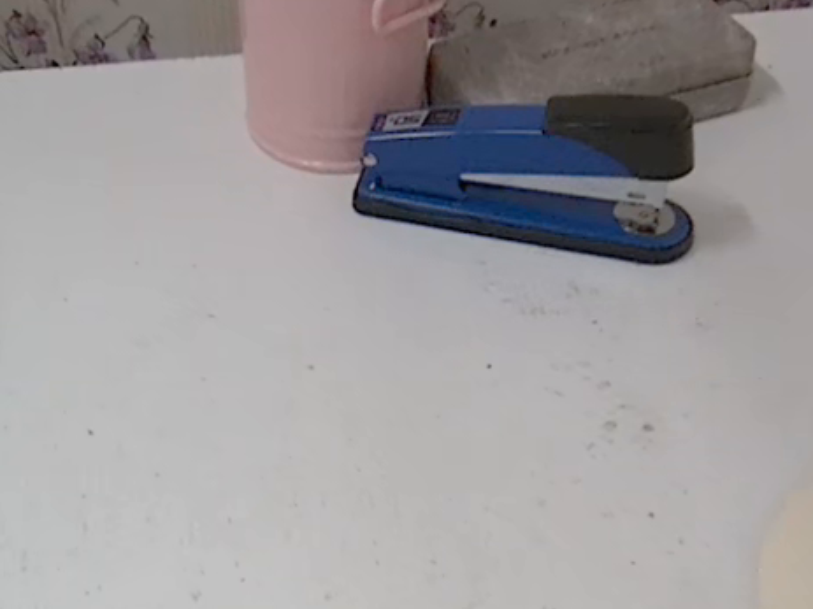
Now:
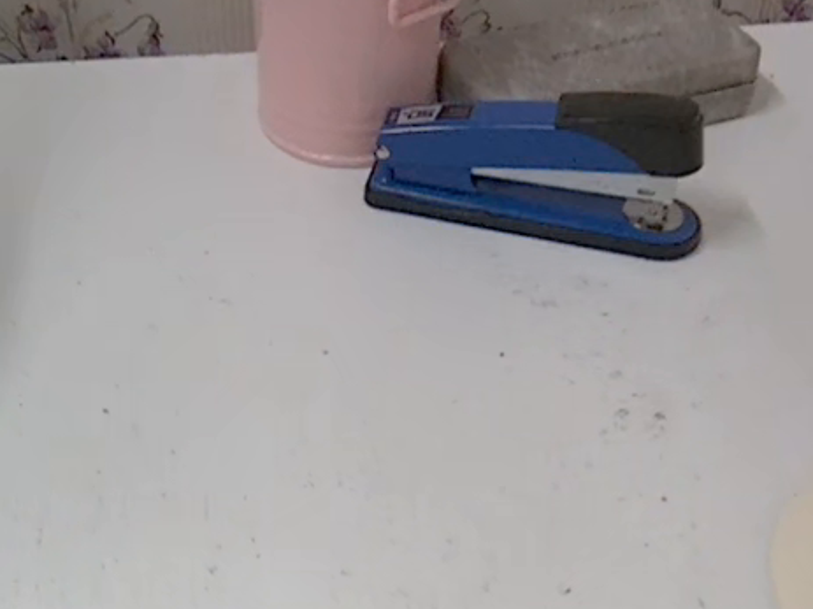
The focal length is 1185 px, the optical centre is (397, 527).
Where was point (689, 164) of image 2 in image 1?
[679, 166]
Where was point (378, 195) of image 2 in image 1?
[366, 202]
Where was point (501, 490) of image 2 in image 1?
[486, 508]
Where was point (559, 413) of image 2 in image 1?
[546, 426]
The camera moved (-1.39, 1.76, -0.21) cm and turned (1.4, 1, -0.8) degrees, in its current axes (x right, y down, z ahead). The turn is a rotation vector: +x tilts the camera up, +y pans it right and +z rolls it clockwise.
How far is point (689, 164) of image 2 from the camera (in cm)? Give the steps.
Match in image 1: (679, 166)
Lens distortion: small, but non-square pixels can throw off triangulation
Depth: about 52.0 cm
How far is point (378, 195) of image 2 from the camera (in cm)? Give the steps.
Match in image 1: (366, 202)
Lens distortion: small, but non-square pixels can throw off triangulation
Depth: about 55.1 cm
